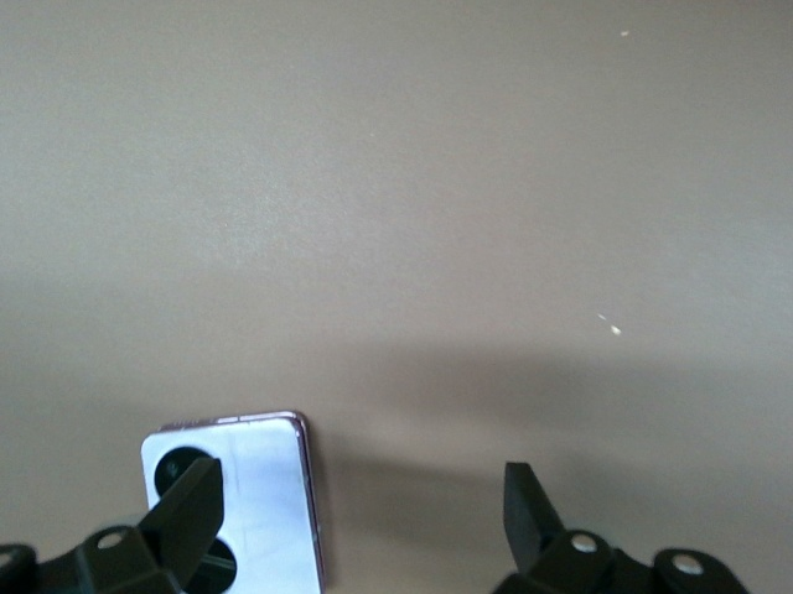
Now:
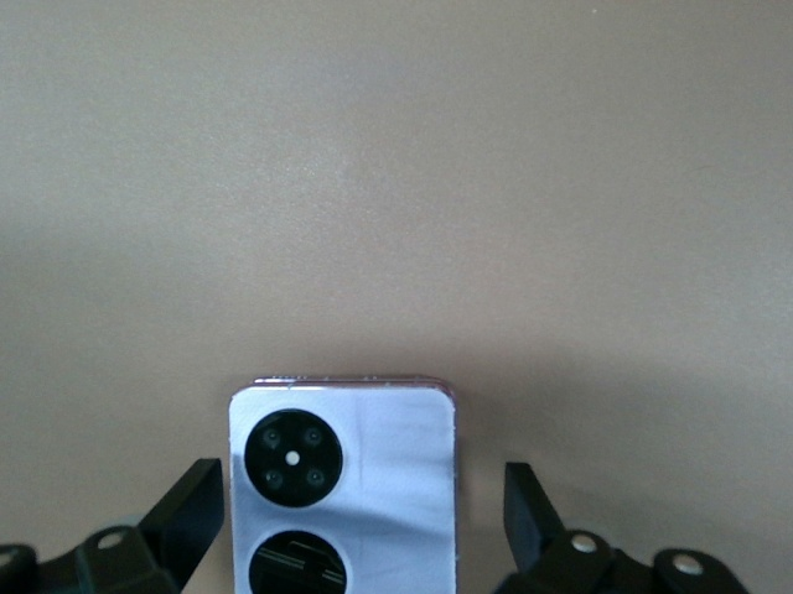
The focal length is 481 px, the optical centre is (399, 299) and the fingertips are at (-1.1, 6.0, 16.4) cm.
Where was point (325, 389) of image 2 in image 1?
[205, 430]
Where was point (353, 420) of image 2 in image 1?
[228, 449]
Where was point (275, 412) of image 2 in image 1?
[173, 450]
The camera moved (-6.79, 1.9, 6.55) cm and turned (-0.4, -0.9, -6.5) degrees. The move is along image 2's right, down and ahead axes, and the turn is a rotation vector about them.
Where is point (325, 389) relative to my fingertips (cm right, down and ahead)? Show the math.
Same point in image 1: (205, 430)
Lens distortion: small
Corrected for the turn = (205, 430) rotated by (0.4, 0.9, 6.5) degrees = (201, 403)
Parallax in x = 201 - 325 = -124 px
Pixels from centre = 201 - 399 = -198 px
Depth = (focal length * move right - pixels from centre * move ahead) / parallax = (481 * (-6.79) - (-198) * 6.55) / (-124) = (-3265.99 - (-1296.9)) / (-124) = -1969.09 / (-124) = 15.9 cm
Right of the camera = (x - centre x) * depth / focal length = (325 - 399) * 15.9 / 481 = -2.4 cm
Down from the camera = (y - centre y) * depth / focal length = (389 - 299) * 15.9 / 481 = 3.0 cm
Offset = (right, down, depth) - fingertips = (-2.4, 3.0, 15.9) - (-1.1, 6.0, 16.4) = (-1.3, -3.0, -0.5) cm
Between the fingers? no
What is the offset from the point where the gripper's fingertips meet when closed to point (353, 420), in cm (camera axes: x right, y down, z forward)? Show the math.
Same point in image 1: (228, 449)
Lens distortion: small
Corrected for the turn = (228, 449) rotated by (0.4, 0.9, 6.5) degrees = (221, 425)
Parallax in x = 221 - 353 = -132 px
Pixels from centre = 221 - 399 = -178 px
Depth = (focal length * move right - pixels from centre * move ahead) / parallax = (481 * (-6.79) - (-178) * 6.55) / (-132) = (-3265.99 - (-1165.9)) / (-132) = -2100.09 / (-132) = 15.9 cm
Right of the camera = (x - centre x) * depth / focal length = (353 - 399) * 15.9 / 481 = -1.5 cm
Down from the camera = (y - centre y) * depth / focal length = (420 - 299) * 15.9 / 481 = 4.0 cm
Offset = (right, down, depth) - fingertips = (-1.5, 4.0, 15.9) - (-1.1, 6.0, 16.4) = (-0.4, -2.0, -0.5) cm
Between the fingers? no
